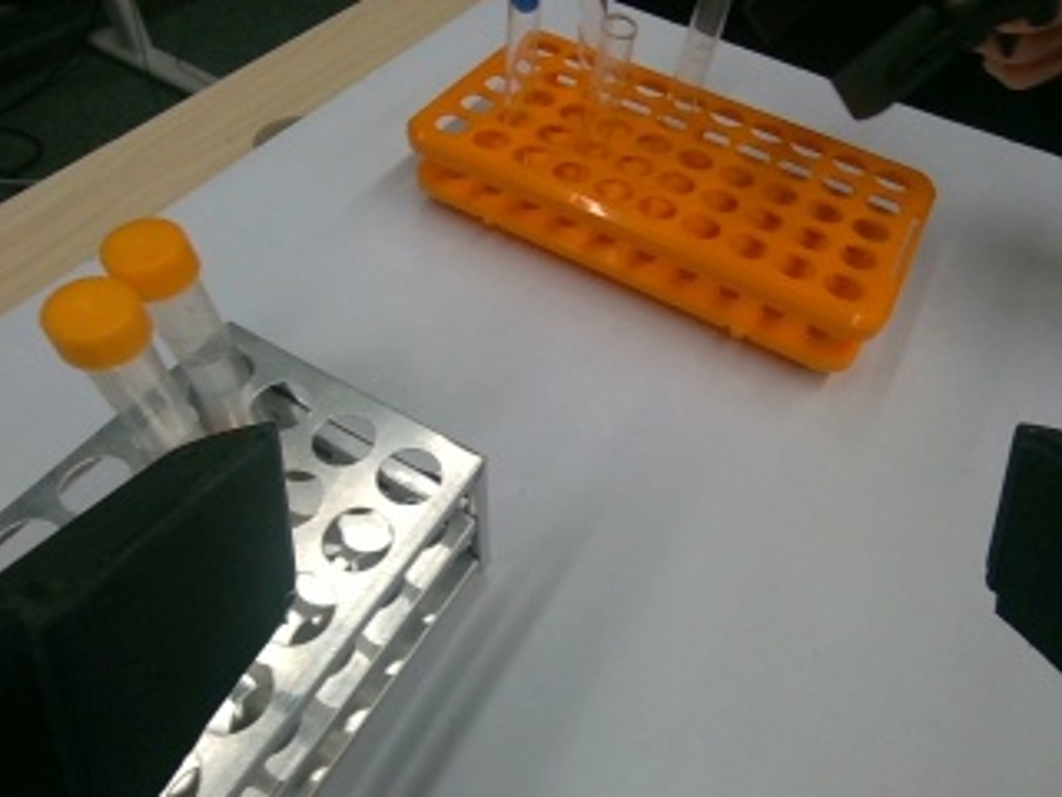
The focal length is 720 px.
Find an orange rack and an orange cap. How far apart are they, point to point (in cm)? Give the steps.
Orange rack: at (728, 210), depth ≈ 34.4 cm
Orange cap: at (97, 327), depth ≈ 16.5 cm
Gap across the image ≈ 19.8 cm
Depth gap = 34.4 − 16.5 = 17.9 cm
Total distance = √(gap across the image² + depth gap²) = √(19.8² + 17.9²) = 26.7 cm
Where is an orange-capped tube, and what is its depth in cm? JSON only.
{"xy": [147, 250], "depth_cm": 17.9}
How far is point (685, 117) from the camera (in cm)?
37.2
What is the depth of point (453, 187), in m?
0.367
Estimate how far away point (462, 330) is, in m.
0.338
